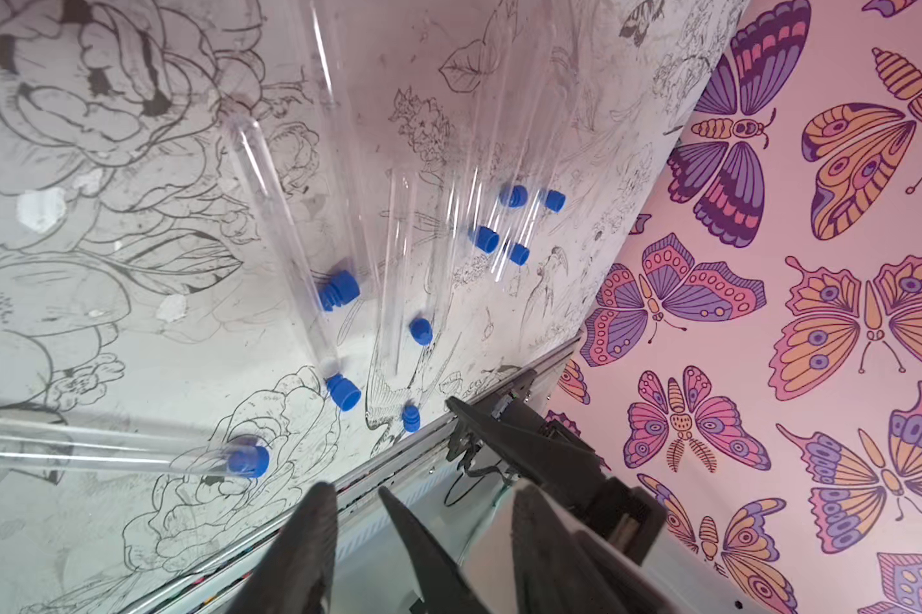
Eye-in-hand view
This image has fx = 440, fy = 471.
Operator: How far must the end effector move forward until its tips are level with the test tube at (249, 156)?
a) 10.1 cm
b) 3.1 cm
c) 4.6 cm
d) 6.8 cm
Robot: a
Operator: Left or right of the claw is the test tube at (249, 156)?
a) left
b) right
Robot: a
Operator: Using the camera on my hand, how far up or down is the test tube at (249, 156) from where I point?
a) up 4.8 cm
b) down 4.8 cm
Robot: a
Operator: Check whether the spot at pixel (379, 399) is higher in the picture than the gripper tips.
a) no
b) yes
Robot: b
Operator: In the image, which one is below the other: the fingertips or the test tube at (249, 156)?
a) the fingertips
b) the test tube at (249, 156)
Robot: a
